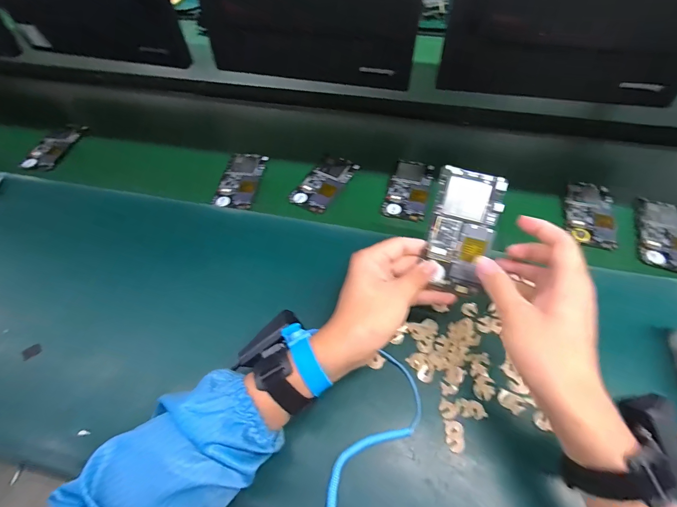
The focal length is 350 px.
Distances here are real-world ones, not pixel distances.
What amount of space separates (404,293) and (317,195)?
10.97 inches

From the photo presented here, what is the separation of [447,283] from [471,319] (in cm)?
8.8

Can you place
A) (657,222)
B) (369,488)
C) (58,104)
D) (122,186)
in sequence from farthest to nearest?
1. (58,104)
2. (122,186)
3. (657,222)
4. (369,488)

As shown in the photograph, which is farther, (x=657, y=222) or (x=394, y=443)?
(x=657, y=222)

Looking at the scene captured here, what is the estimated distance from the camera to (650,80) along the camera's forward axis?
1.723ft

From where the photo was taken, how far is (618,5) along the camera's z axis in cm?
48.0

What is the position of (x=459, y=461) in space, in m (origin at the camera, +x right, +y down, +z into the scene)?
(0.120, 0.206, 0.350)

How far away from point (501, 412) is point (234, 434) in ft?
0.89

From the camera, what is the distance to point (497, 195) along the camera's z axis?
1.196ft

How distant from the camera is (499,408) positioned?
0.38 meters

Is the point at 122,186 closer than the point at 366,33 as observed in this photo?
No

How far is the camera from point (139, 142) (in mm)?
788

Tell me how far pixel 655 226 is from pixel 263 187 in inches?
22.97

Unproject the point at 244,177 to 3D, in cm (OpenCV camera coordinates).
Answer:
(-15.6, -12.7, 58.8)

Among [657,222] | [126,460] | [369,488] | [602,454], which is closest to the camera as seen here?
[602,454]

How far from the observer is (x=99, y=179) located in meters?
0.76

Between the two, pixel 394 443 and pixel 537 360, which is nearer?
pixel 537 360

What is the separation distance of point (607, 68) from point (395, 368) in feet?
1.84

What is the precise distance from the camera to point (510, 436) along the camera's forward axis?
1.193ft

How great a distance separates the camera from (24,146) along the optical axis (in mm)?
719

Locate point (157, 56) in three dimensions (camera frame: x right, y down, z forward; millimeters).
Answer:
(-445, -487, 871)

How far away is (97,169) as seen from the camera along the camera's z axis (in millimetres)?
736

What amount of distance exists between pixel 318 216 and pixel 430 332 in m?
0.24
